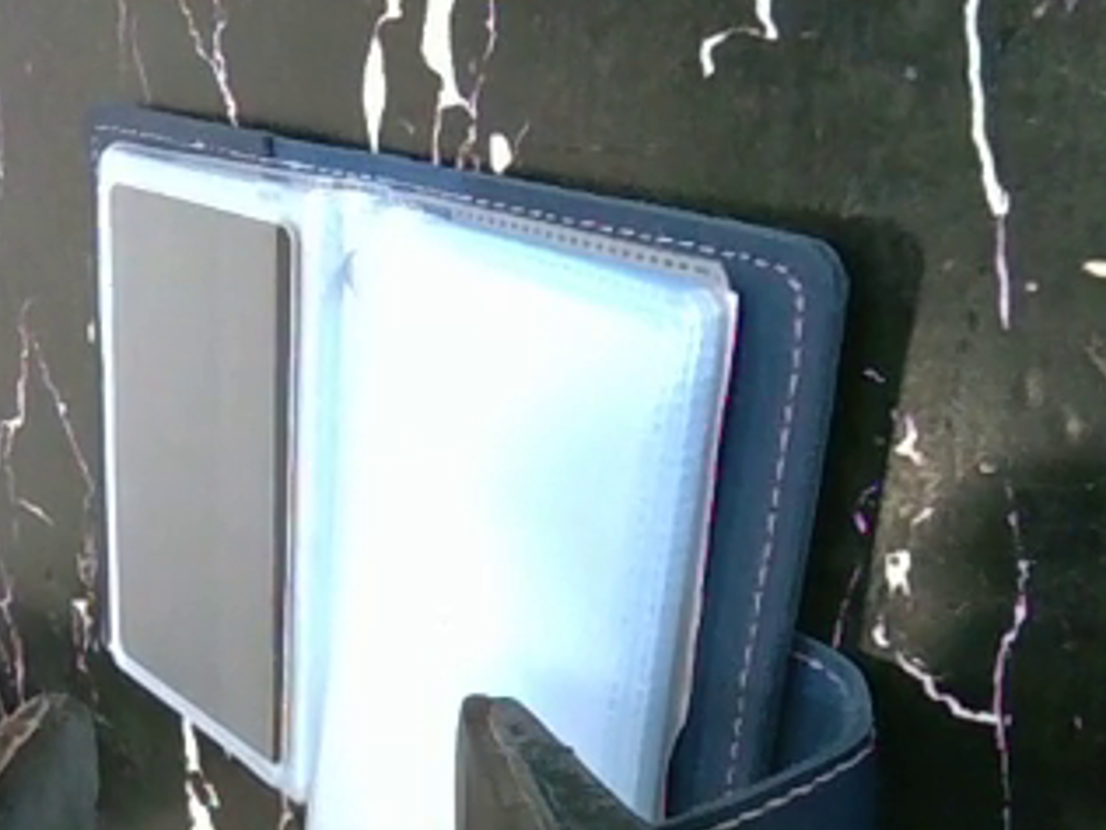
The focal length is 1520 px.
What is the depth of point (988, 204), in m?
0.139
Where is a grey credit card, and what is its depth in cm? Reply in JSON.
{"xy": [201, 264], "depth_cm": 23.4}
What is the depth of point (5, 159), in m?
0.306
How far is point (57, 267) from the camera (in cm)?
29.8
